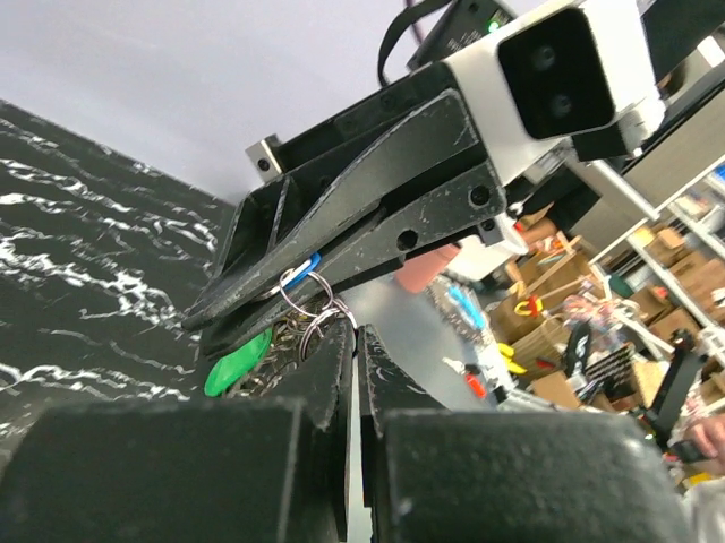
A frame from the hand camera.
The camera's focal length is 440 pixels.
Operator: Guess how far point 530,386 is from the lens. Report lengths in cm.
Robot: about 241.5 cm
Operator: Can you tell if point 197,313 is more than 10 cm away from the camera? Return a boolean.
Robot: true
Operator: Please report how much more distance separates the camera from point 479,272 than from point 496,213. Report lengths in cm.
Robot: about 92.6 cm
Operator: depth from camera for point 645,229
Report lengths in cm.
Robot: about 424.3 cm
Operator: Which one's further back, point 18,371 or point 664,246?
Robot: point 664,246
